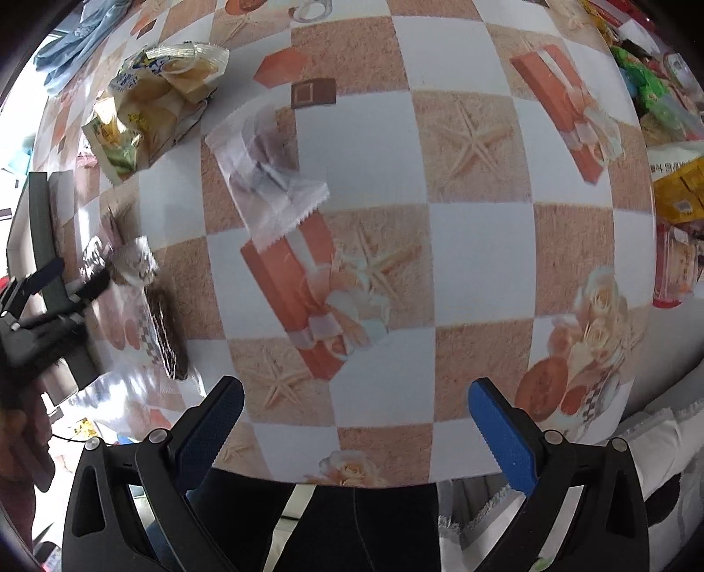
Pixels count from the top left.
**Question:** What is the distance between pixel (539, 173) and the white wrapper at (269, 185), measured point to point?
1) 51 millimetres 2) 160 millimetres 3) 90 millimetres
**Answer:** 2

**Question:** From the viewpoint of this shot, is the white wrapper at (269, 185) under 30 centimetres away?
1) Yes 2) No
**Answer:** 1

